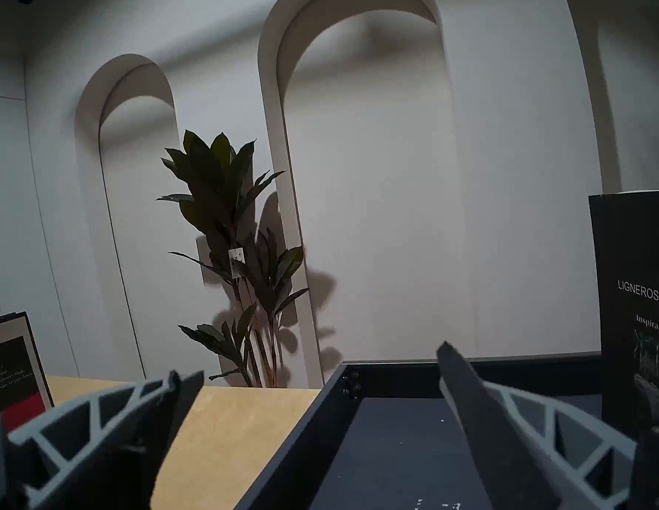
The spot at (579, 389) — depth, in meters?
Somewhere near 0.410 m.
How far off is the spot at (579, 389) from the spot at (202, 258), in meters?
Just about 1.706 m.
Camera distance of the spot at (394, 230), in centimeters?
Depth: 168.1 cm.
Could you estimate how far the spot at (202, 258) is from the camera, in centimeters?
It's 181.3 cm away.
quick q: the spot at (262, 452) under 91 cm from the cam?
Yep.
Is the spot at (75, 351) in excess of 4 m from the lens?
Nope.
